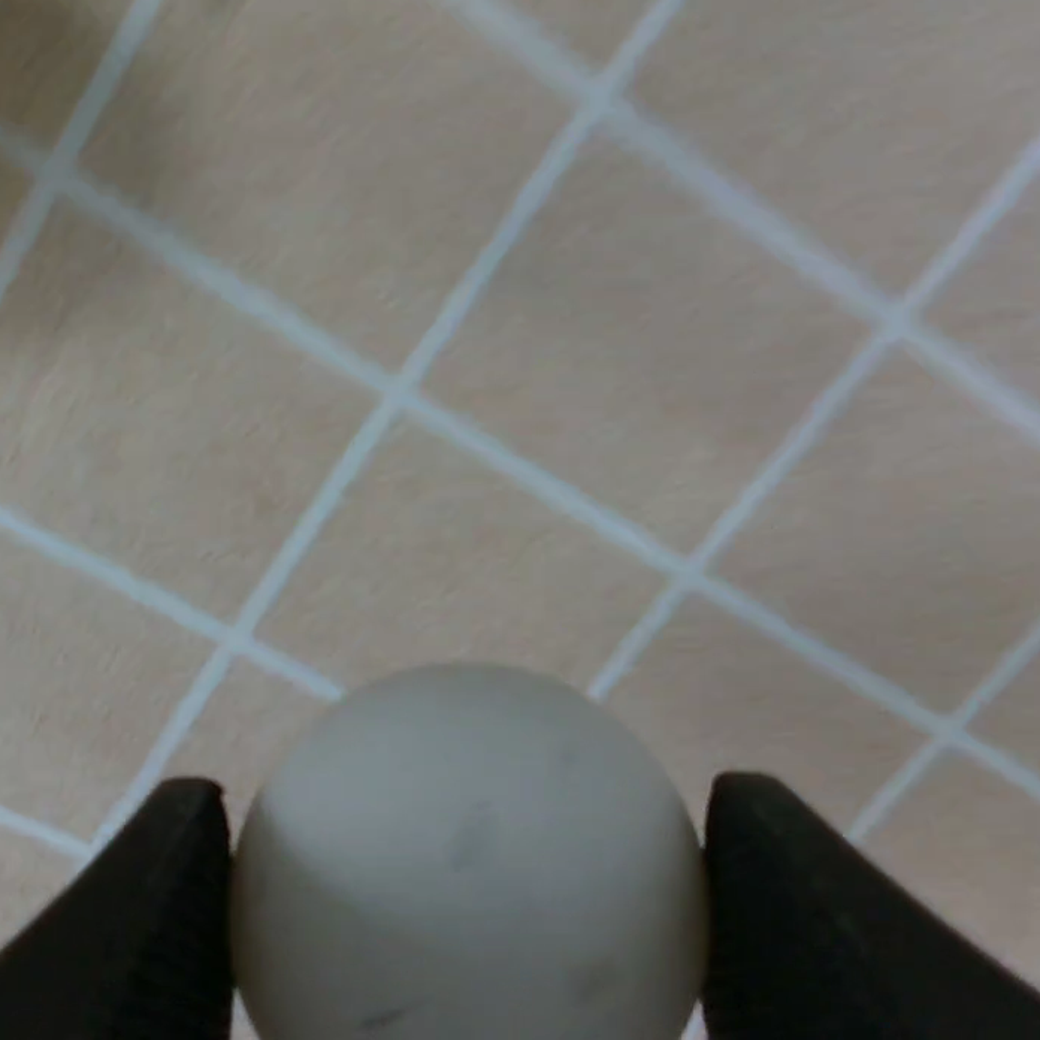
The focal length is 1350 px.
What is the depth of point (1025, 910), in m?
0.216
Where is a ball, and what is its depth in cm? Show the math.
Pixel: (471, 885)
Edge pixels: (238, 852), (698, 852)
Span in pixels = 698 - 238 = 460 px
Real span ≈ 3.8 cm
Depth = focal length * real span / span in pixels = 1350 * 3.8 / 460 = 11.2 cm
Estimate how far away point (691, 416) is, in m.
0.179
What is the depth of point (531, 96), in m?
0.161
